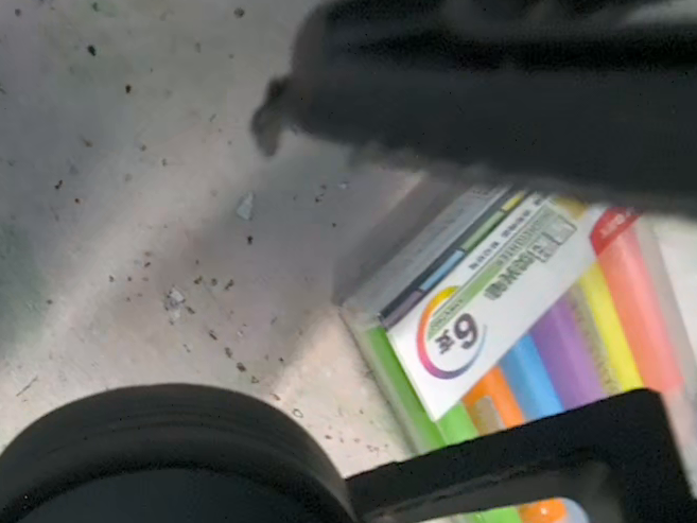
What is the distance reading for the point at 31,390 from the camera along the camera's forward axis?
16.0cm

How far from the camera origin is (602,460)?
5.76 inches

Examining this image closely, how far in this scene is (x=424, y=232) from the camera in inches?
8.66

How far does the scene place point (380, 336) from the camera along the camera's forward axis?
203mm

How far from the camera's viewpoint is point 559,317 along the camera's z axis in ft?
0.781

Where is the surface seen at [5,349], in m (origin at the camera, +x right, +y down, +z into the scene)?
(-0.082, 0.019, 0.156)

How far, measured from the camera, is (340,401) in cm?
21.3

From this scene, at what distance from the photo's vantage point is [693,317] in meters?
0.303

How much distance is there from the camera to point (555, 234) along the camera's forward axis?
231 mm

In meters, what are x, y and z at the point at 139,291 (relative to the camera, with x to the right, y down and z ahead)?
(-0.054, 0.007, 0.176)

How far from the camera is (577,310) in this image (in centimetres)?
24.2

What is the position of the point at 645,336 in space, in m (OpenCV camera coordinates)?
(0.092, 0.026, 0.261)
